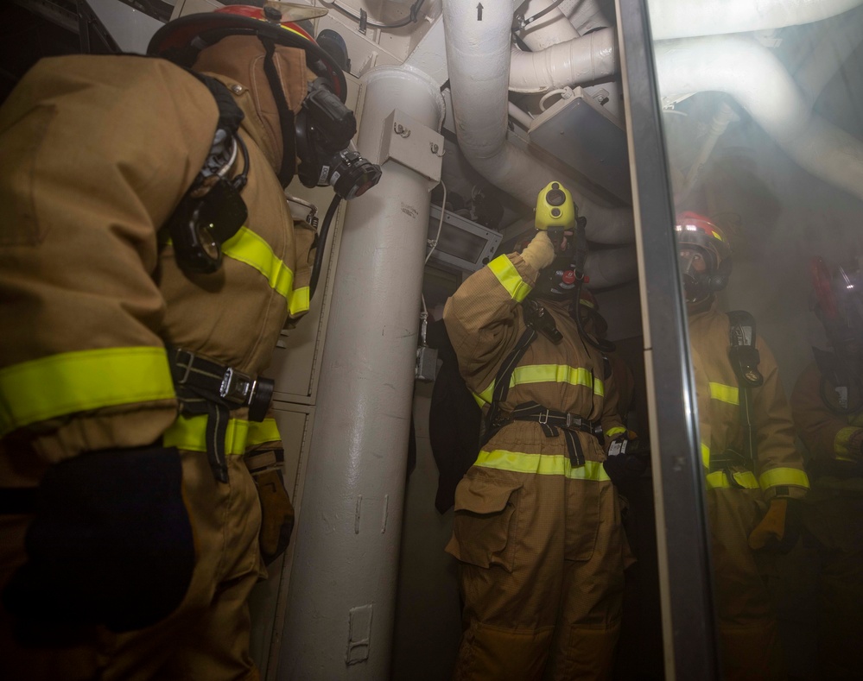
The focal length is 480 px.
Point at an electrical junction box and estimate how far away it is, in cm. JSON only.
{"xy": [460, 242], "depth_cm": 173.7}
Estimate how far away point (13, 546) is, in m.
0.577
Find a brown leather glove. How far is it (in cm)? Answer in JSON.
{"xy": [271, 501], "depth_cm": 91.5}
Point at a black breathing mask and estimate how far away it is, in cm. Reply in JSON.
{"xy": [331, 145], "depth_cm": 86.0}
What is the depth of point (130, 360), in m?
0.550
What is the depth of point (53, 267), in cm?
52.1
